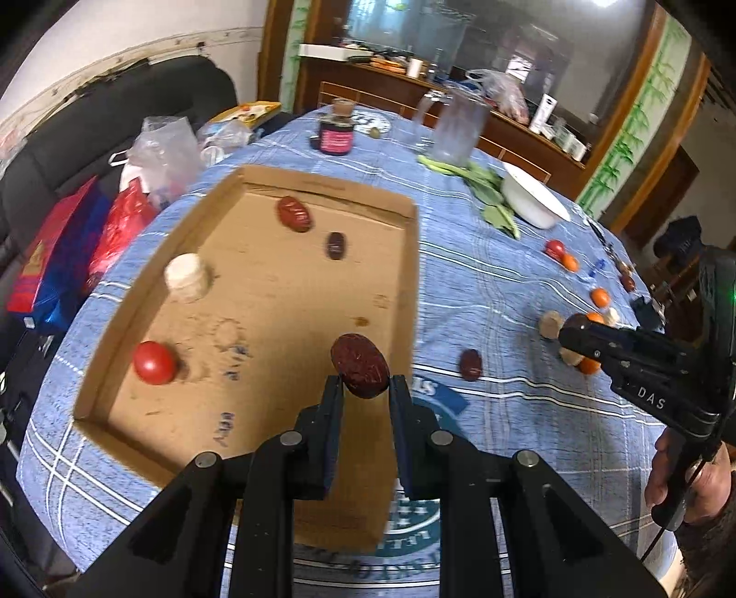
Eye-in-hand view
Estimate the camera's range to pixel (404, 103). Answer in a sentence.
Pixel (404, 103) lies at roughly 815 mm from the camera.
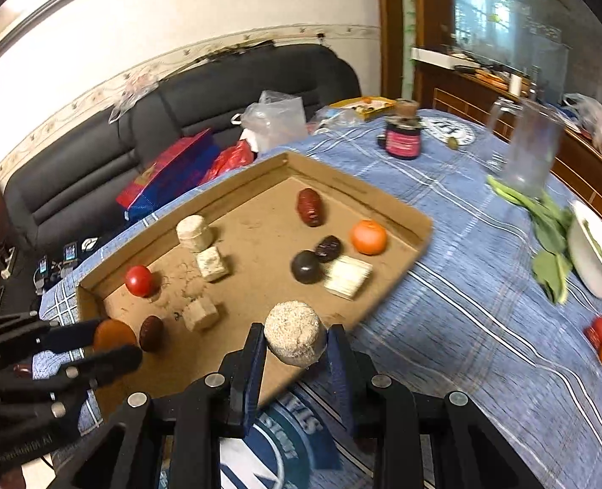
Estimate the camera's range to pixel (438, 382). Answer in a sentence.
Pixel (438, 382) lies at roughly 149 mm from the camera.
